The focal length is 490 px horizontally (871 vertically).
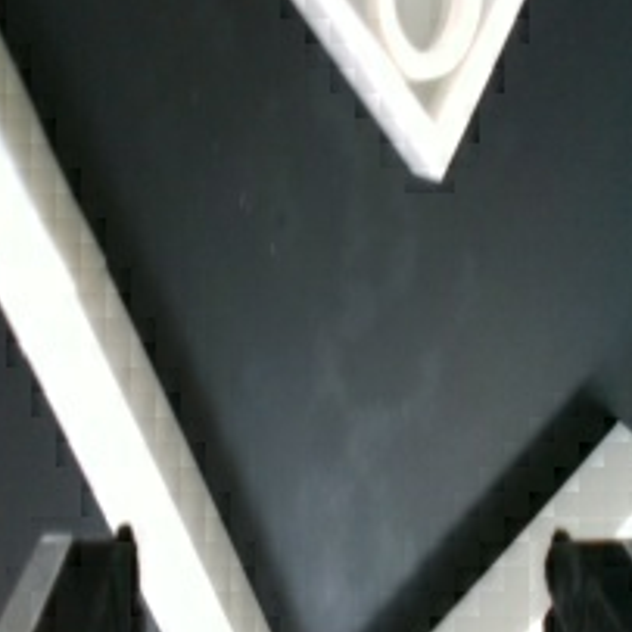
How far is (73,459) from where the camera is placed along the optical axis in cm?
19.1

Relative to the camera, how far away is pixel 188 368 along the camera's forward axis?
19.1 centimetres

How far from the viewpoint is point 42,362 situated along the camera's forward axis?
0.156 meters

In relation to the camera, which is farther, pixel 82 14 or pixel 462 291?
pixel 462 291

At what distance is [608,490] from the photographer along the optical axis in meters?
0.193

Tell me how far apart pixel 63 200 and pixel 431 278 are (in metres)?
0.136

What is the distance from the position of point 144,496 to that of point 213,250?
0.183 feet

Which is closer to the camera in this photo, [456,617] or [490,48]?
[490,48]

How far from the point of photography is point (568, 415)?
0.206m

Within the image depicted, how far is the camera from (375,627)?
0.690 feet

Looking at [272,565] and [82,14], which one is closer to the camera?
[82,14]

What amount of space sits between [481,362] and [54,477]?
0.171 m

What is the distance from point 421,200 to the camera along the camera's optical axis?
0.191 m

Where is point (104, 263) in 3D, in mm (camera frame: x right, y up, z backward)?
(-79, 11, -182)

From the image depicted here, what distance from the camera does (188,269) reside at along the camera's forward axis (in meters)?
0.186

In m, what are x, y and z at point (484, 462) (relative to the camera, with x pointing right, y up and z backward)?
(0.070, -0.034, -0.206)

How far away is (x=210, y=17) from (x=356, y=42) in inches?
2.26

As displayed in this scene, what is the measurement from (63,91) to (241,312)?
0.253ft

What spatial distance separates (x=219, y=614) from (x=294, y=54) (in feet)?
0.381

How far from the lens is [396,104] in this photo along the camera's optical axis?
0.156 metres

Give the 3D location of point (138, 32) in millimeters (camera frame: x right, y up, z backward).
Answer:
(-63, 57, -175)
